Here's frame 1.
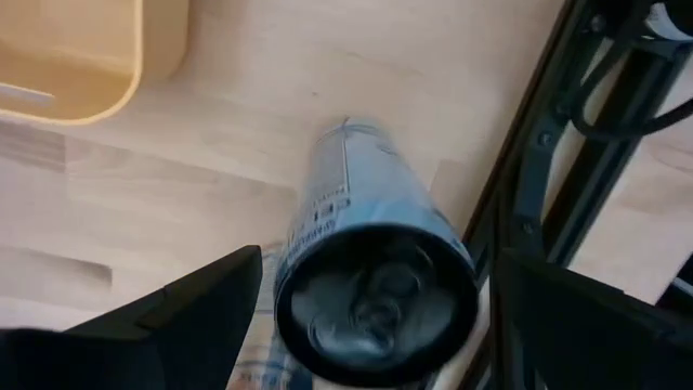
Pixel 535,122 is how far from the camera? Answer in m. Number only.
0.208
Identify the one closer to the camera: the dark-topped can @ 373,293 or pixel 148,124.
dark-topped can @ 373,293
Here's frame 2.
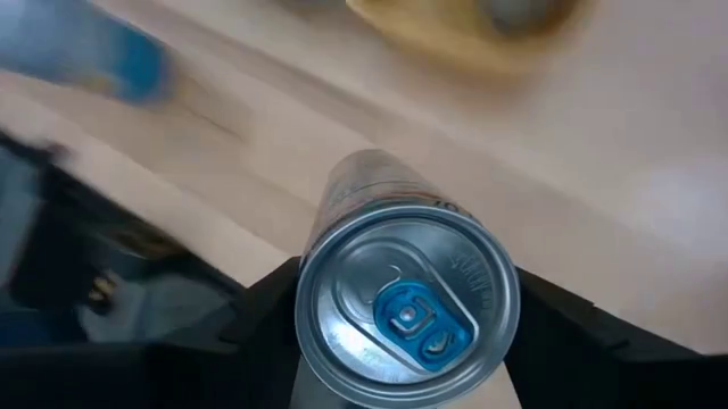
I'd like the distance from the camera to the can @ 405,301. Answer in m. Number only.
0.083
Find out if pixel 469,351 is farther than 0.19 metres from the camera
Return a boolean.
false
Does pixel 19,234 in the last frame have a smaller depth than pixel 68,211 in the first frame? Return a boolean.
false
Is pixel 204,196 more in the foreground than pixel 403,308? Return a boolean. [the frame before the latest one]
false
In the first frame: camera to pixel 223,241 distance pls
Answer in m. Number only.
0.255
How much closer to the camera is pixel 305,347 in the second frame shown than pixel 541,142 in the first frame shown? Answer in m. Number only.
0.123
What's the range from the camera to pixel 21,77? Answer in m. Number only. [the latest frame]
0.369
